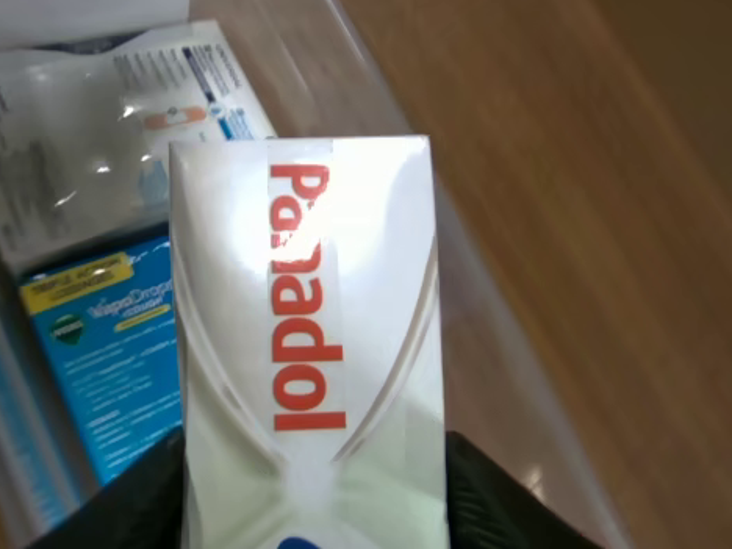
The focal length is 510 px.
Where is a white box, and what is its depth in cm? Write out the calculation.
Pixel: (304, 213)
Edge pixels: (182, 350), (439, 339)
Span in the image = sqrt((439 - 182)**2 + (350 - 339)**2) = 257 px
Physical span ~ 4.0 cm
Distance from the camera = focal length * physical span / span in the image = 510 * 4.0 / 257 = 7.9 cm
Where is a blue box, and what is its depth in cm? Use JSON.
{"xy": [99, 304], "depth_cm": 17.2}
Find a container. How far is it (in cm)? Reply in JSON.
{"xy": [321, 88], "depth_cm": 28.2}
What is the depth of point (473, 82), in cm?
33.2
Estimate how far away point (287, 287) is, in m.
0.08
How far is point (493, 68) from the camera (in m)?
0.34
